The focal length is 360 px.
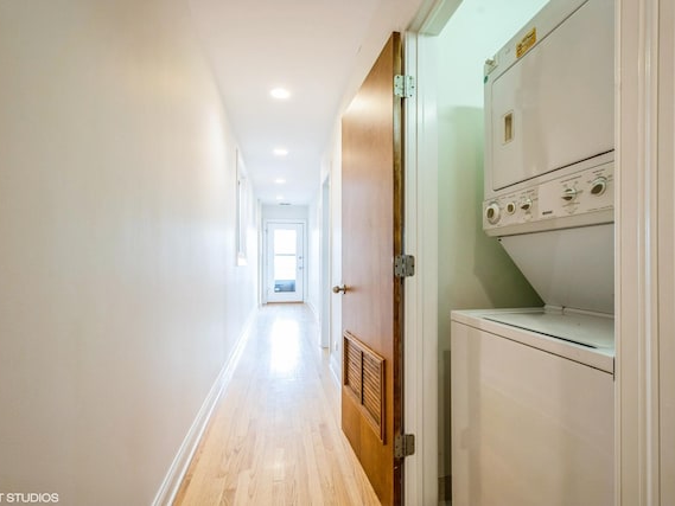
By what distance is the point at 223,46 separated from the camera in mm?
2338

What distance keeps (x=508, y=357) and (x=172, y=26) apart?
6.54 feet

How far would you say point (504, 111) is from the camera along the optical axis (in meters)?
1.35

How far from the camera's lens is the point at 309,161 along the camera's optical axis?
5069 millimetres

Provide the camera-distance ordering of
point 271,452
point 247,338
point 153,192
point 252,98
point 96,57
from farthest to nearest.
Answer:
point 247,338 > point 252,98 > point 271,452 > point 153,192 > point 96,57

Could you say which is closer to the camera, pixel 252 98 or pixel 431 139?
pixel 431 139

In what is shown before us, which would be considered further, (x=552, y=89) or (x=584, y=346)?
(x=552, y=89)

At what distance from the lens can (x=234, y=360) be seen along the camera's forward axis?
12.5 feet

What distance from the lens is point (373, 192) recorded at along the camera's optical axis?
71.3 inches

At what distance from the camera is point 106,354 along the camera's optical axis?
1.07m

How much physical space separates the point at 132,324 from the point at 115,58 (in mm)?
855

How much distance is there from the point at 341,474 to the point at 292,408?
91 cm

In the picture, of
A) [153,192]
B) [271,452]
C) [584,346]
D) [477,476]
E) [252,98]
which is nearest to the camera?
[584,346]

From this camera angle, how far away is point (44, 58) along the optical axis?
0.79m

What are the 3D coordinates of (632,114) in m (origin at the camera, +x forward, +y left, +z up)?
(0.59, -0.48, 0.23)

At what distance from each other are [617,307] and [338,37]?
2.20m

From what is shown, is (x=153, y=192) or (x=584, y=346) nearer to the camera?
(x=584, y=346)

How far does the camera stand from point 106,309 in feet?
3.51

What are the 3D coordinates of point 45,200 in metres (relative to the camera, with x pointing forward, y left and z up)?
(0.80, 0.63, 0.11)

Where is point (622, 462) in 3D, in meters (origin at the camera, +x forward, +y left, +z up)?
(0.62, -0.49, -0.36)

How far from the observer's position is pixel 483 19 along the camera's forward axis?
5.84 ft

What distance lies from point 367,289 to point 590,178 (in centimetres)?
110

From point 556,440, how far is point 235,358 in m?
3.48
